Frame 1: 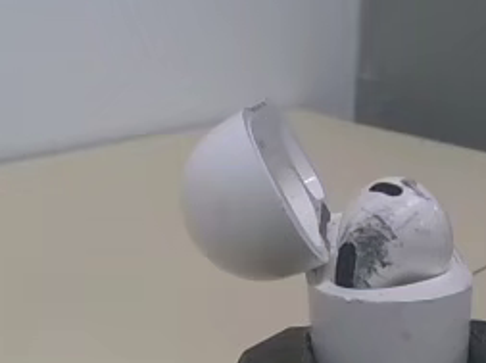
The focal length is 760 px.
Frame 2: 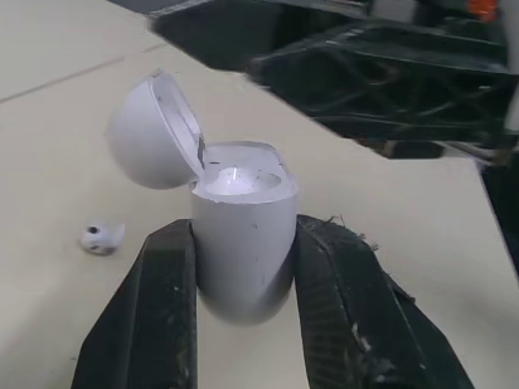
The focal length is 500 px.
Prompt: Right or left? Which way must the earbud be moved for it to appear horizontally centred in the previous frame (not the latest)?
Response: left

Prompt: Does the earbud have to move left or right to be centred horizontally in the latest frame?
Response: right

